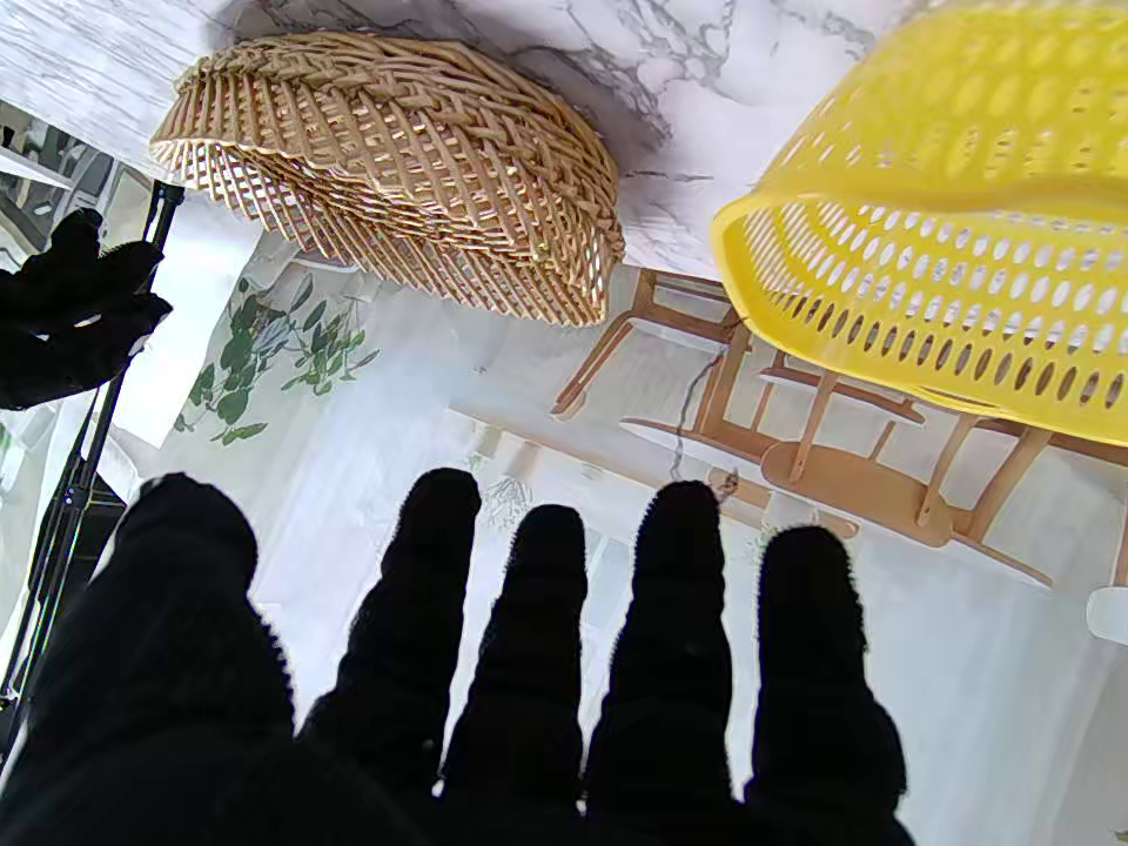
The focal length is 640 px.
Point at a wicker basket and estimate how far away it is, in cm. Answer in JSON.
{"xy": [373, 139], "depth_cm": 26.2}
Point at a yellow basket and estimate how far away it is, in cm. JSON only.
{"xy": [989, 244], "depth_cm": 24.3}
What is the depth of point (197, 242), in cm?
126.7
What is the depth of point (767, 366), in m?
0.680
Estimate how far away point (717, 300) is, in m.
0.716
